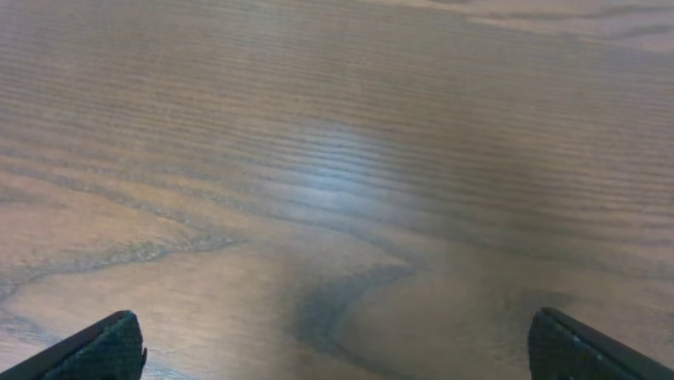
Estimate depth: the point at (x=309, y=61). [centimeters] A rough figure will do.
24
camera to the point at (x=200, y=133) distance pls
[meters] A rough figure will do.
0.21
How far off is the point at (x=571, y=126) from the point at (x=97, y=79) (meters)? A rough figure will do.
0.28
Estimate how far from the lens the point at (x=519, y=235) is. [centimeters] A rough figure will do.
20
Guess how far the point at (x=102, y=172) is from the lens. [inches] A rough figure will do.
8
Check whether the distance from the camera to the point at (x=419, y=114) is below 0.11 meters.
nope
